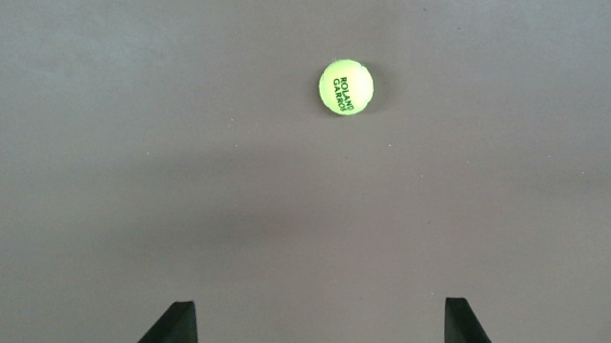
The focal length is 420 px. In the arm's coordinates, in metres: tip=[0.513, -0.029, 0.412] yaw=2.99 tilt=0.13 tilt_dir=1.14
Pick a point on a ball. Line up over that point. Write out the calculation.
Ball: pixel (347, 90)
Spot straight below the gripper: (353, 130)
Offset right in the picture ~ -0.005 m
Offset up in the picture ~ 0.059 m
Picture right, in the arm's axes = (cos(yaw), sin(yaw)) = (cos(2.99), sin(2.99)) = (-0.989, 0.151)
Picture up, in the arm's axes = (-sin(yaw), cos(yaw)) = (-0.151, -0.989)
Move = offset right * picture right + offset up * picture up = -0.005 * (-0.989, 0.151) + 0.059 * (-0.151, -0.989) = (-0.004, -0.059) m
New position = tip + move = (0.513, -0.029) + (-0.004, -0.059) = (0.509, -0.088) m
Length of the move = sqrt((-0.004)**2 + (-0.059)**2) = 0.059 m
Lined up already (within 0.02 m)? 0.059 >= 0.02, so no
